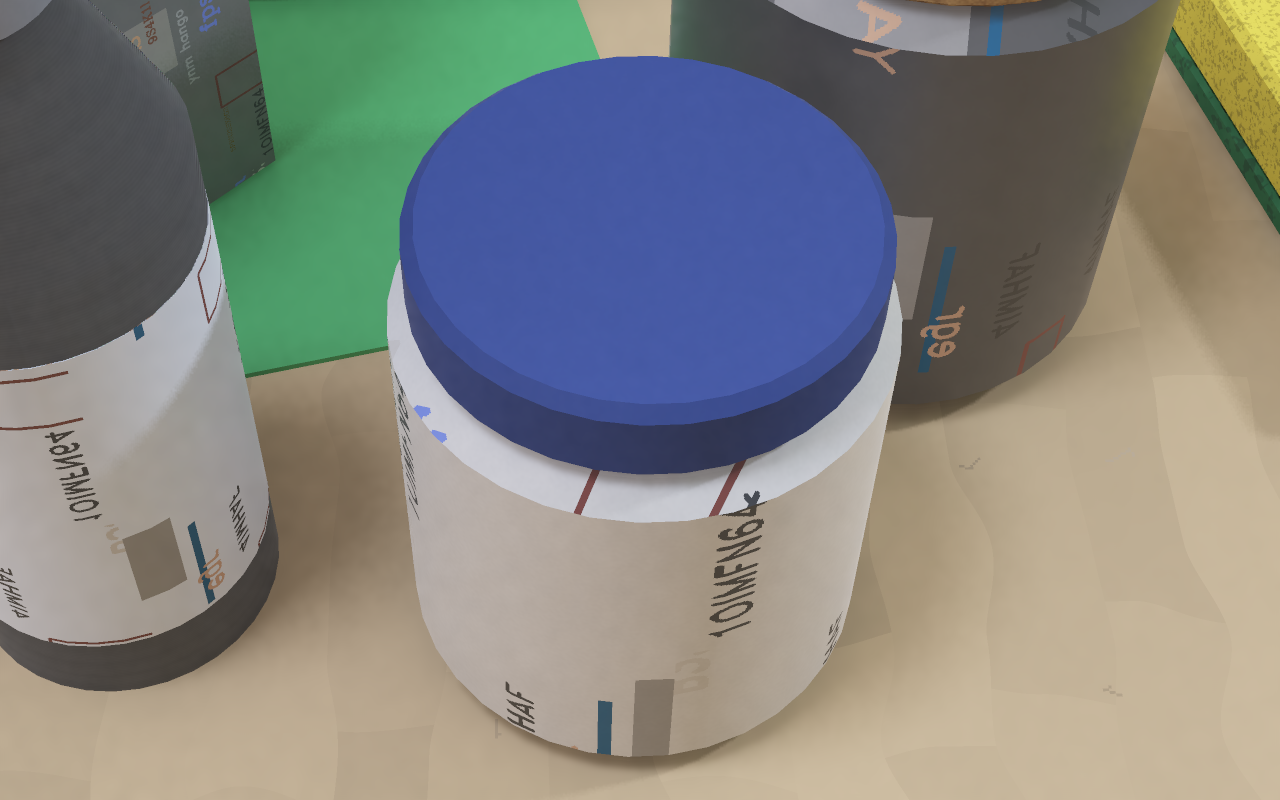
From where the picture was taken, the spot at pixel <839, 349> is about 268 millimetres away.
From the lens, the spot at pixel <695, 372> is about 263 millimetres away.
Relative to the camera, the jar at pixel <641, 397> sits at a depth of 261 millimetres.
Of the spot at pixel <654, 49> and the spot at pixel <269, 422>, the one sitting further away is the spot at pixel <654, 49>.
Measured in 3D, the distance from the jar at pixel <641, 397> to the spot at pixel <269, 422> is 133 millimetres.
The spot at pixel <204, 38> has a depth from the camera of 375 millimetres.
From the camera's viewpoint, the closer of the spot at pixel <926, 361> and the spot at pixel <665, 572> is the spot at pixel <665, 572>.
